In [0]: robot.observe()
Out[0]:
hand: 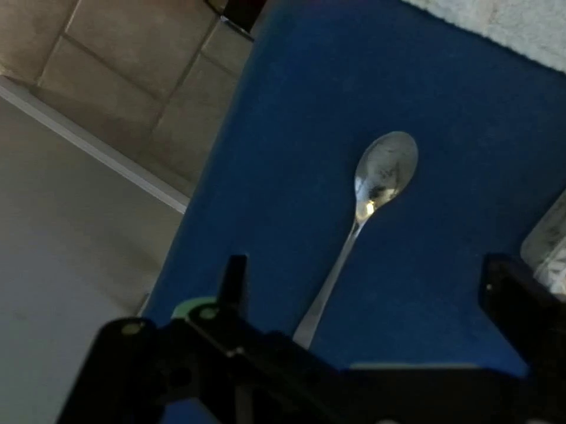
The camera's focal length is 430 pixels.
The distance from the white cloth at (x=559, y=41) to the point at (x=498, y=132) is 5.8 centimetres.
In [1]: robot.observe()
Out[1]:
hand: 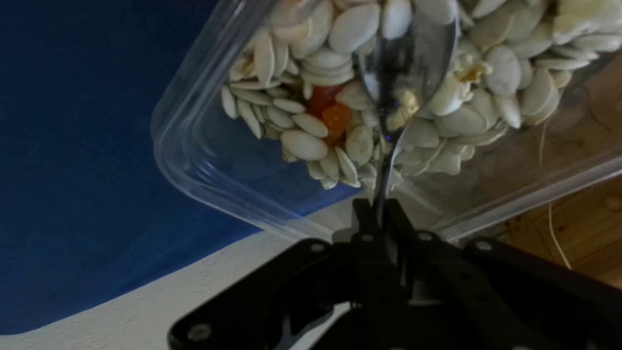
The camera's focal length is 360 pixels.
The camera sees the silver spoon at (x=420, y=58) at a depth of 13.2 centimetres.
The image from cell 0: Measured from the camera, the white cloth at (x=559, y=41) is 24.8 centimetres away.
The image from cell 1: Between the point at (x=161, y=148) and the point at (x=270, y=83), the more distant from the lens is the point at (x=161, y=148).
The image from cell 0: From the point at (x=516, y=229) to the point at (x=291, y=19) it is 19.6 centimetres.
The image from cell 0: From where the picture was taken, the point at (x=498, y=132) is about 26.6 centimetres away.
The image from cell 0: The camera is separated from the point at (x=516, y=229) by 28.4 centimetres.
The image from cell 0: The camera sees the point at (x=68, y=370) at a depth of 56.0 centimetres.
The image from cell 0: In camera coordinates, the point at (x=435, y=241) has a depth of 29.0 centimetres.
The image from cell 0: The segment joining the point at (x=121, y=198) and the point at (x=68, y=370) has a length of 53.0 centimetres.
